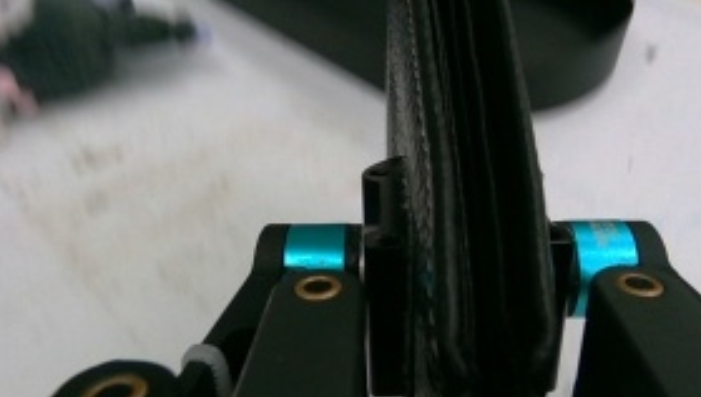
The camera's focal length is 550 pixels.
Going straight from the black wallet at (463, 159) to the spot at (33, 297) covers 7 inches.
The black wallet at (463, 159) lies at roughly 3 inches from the camera.
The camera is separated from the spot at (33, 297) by 8 inches.
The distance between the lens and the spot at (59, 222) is 9 inches.
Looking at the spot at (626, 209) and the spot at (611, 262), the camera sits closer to the spot at (611, 262).
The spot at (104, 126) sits 11 inches from the camera.
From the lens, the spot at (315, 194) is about 9 inches away.
